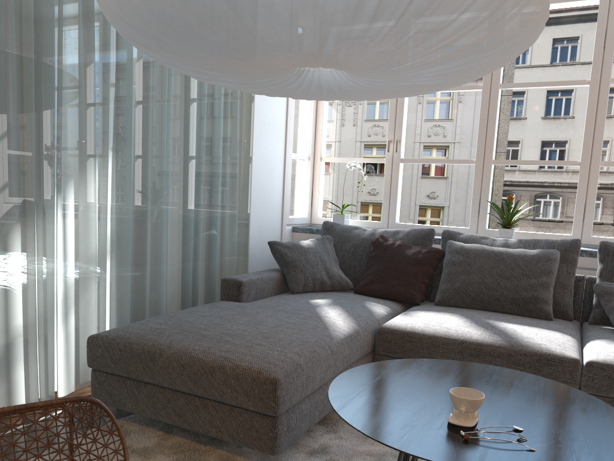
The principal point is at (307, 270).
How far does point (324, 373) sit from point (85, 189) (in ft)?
4.51

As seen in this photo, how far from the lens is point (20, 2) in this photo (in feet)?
6.81

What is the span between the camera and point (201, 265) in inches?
129

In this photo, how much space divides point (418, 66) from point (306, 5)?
0.49 m

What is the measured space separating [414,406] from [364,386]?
0.63ft

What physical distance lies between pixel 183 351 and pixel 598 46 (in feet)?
10.8

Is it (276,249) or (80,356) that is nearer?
(80,356)

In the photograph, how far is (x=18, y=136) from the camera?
83.8 inches

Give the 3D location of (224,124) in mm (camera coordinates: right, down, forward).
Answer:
(-517, -914, 3326)

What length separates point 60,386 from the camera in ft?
7.98

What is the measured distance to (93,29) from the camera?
7.84 feet

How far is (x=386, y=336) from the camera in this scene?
271cm

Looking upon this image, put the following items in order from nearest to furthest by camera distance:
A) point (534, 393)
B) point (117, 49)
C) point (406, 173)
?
point (534, 393)
point (117, 49)
point (406, 173)

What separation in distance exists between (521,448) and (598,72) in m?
3.14

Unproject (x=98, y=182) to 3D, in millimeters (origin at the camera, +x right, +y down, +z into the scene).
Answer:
(-984, -414, 2505)

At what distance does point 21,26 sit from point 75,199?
0.72m

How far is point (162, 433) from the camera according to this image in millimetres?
2273

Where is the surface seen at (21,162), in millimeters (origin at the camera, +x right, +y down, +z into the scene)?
(-1156, -435, 2150)

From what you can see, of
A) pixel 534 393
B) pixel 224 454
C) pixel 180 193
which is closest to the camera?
pixel 534 393

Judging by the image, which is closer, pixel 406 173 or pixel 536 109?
pixel 536 109

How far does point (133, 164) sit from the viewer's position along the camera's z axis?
2.69 m

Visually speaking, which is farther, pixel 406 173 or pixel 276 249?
pixel 406 173

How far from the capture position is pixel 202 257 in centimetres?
327
